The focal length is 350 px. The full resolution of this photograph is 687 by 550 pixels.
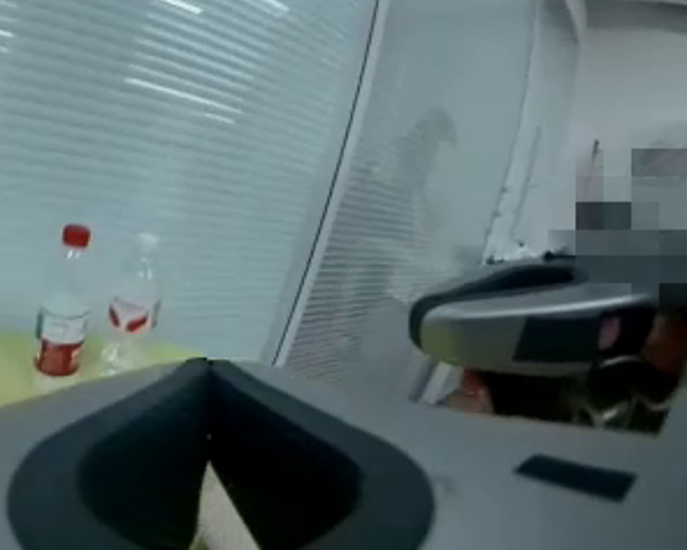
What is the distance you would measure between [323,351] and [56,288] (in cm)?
83.2

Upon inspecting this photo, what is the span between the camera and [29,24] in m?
0.258

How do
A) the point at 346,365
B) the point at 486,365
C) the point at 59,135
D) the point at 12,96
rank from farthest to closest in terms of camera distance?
the point at 346,365 > the point at 59,135 > the point at 12,96 > the point at 486,365

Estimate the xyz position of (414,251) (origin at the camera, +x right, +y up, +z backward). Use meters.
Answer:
(0.230, 0.071, -1.204)

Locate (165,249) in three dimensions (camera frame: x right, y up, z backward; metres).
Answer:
(-0.321, 0.038, -0.589)

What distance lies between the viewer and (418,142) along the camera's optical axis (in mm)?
991

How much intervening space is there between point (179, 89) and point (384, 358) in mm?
1180

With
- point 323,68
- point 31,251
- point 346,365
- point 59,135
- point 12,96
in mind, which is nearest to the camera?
point 12,96

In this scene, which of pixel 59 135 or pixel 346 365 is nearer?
pixel 59 135

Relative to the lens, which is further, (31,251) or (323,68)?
(323,68)

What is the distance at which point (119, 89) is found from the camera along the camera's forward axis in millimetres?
402

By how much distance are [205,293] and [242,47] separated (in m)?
0.500

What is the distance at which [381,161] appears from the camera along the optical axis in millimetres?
898

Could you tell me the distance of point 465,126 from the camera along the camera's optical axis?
1.164 metres

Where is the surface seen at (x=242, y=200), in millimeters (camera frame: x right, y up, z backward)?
(-196, 145, -670)

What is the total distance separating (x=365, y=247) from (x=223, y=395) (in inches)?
35.63

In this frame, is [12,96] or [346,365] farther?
[346,365]

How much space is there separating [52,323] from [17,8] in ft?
1.458

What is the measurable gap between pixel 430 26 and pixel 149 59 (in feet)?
2.569

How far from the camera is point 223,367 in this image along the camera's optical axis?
0.355 ft

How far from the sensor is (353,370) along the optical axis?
4.153ft

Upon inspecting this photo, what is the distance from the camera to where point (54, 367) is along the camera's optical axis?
1.114 ft

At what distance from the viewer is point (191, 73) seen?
18.75 inches
